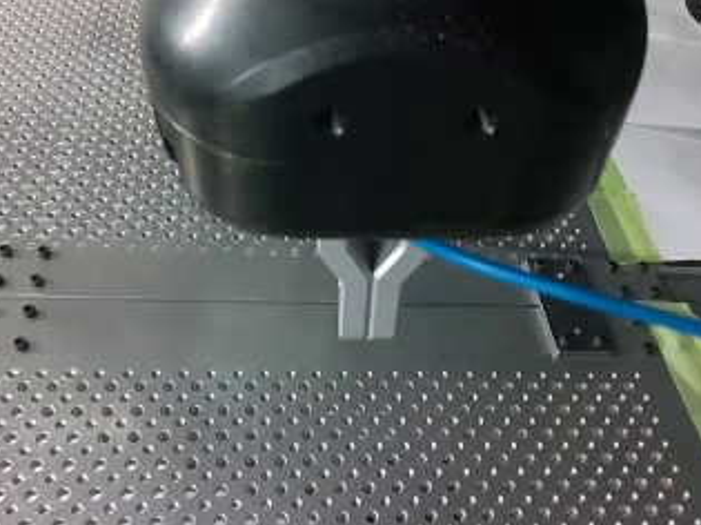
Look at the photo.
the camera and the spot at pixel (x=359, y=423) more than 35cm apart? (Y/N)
Y

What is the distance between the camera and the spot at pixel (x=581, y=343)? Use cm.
56.4cm or so.

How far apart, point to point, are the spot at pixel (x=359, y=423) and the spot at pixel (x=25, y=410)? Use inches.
Around 9.2in, point to point.

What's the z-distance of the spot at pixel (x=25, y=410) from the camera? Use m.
0.457m from the camera.

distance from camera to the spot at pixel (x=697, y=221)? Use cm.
Looks like 69.4cm.

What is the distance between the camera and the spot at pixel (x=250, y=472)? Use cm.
The camera is 45.2cm from the spot at pixel (x=250, y=472).

